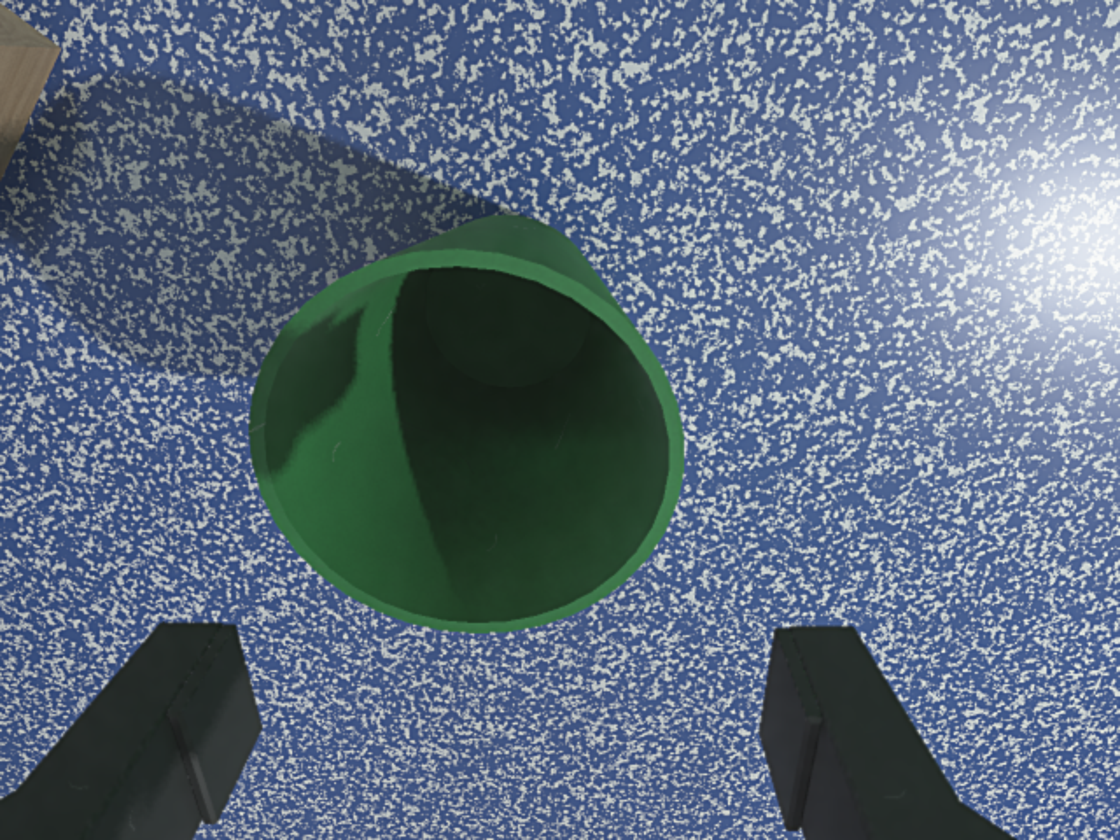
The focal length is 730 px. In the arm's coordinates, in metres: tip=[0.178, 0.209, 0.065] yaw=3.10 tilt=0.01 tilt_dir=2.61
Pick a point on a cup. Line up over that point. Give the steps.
Cup: pixel (469, 433)
Going straight down, the gripper lands at: (542, 337)
Gap right in the picture ~ -0.022 m
Gap up in the picture ~ -0.020 m
Picture right, in the arm's axes = (cos(yaw), sin(yaw)) = (cos(3.10), sin(3.10)) = (-0.999, 0.042)
Picture up, in the arm's axes = (-sin(yaw), cos(yaw)) = (-0.042, -0.999)
Move = gap right * picture right + gap up * picture up = -0.022 * (-0.999, 0.042) + (-0.020) * (-0.042, -0.999) = (0.023, 0.019) m
New position = tip + move = (0.178, 0.209) + (0.023, 0.019) = (0.201, 0.228) m
Length of the move = sqrt(0.023**2 + 0.019**2) = 0.030 m
Already lined up (within 0.02 m)? 0.030 >= 0.02, so no
